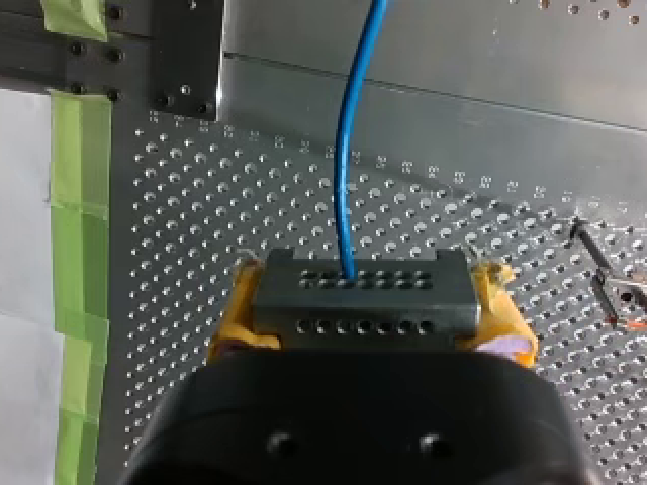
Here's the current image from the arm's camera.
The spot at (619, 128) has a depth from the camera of 43.5 cm.
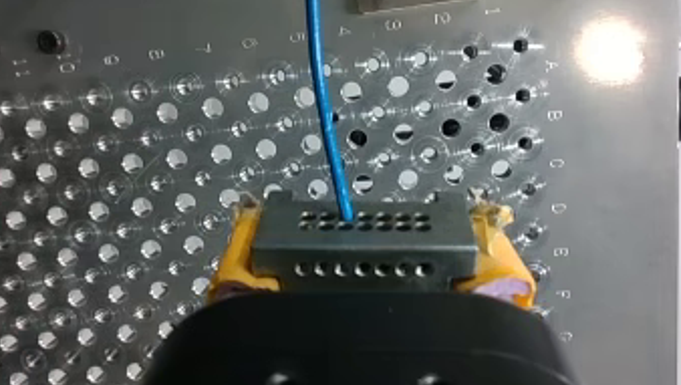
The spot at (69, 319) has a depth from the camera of 30.3 cm.
